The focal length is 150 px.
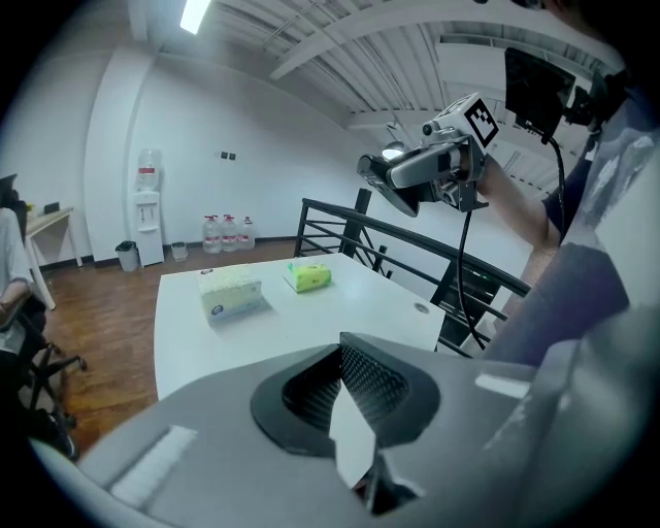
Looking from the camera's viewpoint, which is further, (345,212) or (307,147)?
(307,147)

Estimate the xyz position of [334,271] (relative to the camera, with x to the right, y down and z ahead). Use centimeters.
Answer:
(0.2, 4.5, 64.8)

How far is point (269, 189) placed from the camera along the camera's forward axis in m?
2.354

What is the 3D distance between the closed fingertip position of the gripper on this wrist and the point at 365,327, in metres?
0.316

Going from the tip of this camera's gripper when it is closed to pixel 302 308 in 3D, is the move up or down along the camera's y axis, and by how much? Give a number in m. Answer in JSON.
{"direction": "down", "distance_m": 0.074}

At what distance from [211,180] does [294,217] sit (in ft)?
5.076

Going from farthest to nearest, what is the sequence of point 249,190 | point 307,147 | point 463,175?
point 307,147 > point 249,190 > point 463,175

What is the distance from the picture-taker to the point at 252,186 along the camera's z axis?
2.134 metres

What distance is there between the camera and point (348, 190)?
358.7cm

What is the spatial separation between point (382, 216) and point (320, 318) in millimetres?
5214

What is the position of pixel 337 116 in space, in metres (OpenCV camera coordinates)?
(0.070, -2.939, 2.484)

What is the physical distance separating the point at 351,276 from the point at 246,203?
2.325m

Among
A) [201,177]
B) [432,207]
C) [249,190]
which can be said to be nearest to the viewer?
[201,177]

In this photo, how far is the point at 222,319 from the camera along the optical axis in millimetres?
288

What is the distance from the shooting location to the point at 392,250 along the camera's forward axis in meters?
4.073

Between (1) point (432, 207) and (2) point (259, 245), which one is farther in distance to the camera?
(1) point (432, 207)

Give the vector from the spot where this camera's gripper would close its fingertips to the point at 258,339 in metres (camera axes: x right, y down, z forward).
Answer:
(-0.162, 0.106, 0.169)

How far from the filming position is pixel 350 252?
2442 millimetres

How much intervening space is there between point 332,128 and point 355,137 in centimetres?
71.8

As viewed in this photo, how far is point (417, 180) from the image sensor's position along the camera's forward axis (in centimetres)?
15.2

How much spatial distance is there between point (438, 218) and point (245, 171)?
4619 millimetres

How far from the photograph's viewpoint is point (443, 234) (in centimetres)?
377.1

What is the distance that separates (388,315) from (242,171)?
102.27 inches

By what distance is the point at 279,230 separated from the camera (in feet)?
9.261

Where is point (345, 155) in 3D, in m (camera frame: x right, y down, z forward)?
(0.261, -2.364, 3.088)

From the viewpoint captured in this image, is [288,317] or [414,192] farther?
[288,317]

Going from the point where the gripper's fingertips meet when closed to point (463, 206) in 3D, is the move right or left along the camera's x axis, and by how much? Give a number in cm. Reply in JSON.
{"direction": "right", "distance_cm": 18.4}
